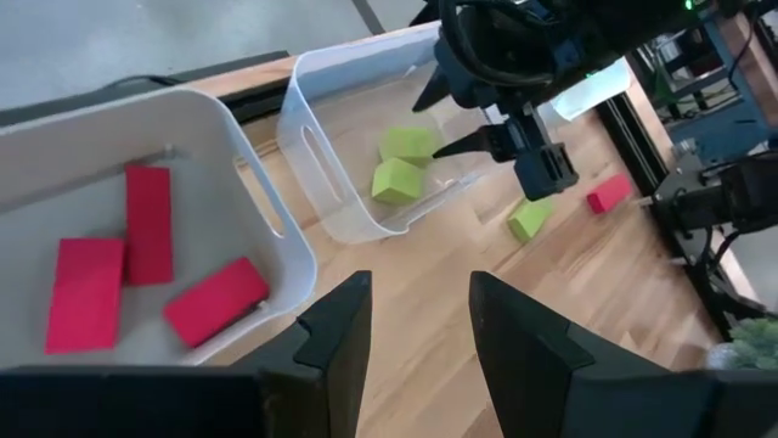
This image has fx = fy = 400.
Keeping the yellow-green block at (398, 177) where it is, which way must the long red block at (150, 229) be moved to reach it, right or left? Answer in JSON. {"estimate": "right"}
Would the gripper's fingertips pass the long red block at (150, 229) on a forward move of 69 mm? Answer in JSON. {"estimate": false}
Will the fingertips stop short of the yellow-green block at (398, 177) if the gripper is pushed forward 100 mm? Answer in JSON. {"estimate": true}
